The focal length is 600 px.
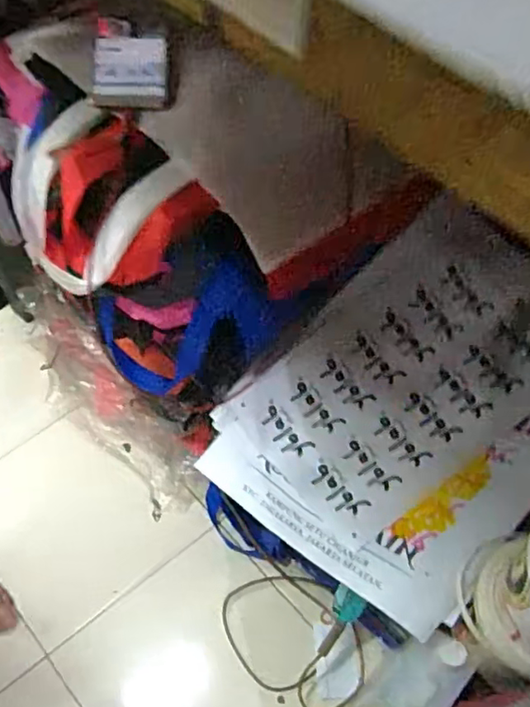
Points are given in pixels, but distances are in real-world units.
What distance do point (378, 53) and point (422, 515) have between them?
480 millimetres

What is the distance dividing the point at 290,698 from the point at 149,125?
0.67 m

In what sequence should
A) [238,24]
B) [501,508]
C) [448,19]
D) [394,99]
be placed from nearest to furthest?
1. [448,19]
2. [394,99]
3. [238,24]
4. [501,508]

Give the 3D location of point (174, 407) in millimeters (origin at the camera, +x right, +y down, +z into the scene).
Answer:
(-129, 81, 852)

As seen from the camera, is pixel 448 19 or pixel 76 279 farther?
pixel 76 279

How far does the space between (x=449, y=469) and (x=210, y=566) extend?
0.35 meters

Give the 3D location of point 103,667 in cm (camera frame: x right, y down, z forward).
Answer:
(-21.2, 41.9, 72.1)

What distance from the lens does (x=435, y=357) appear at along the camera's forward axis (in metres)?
0.73

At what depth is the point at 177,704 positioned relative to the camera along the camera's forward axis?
70.6cm

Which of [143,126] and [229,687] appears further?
[229,687]

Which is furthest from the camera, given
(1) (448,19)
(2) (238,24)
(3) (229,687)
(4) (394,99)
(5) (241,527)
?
(5) (241,527)

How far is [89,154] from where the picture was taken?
0.61 metres

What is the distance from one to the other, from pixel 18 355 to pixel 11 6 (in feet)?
1.60

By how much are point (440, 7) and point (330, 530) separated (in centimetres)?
55.5

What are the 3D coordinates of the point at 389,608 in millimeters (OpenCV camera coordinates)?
(116, 237, 542)

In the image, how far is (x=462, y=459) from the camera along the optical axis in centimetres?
65.3

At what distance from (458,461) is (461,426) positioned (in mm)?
43

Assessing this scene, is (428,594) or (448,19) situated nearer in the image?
(448,19)

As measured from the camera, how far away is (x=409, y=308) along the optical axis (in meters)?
0.73

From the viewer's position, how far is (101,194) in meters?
0.60

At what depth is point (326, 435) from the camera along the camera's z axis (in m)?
0.67

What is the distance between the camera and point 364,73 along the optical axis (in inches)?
9.13

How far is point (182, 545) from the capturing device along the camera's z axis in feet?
2.71
